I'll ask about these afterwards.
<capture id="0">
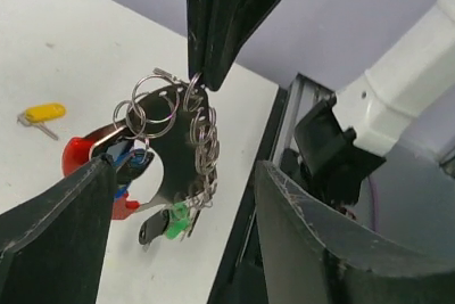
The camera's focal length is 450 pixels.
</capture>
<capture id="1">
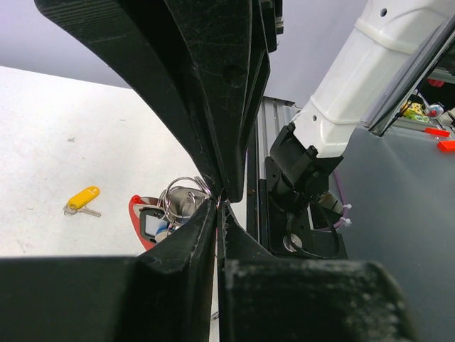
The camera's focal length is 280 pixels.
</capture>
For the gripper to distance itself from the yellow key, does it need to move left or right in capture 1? Right
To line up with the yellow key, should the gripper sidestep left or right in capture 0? Left
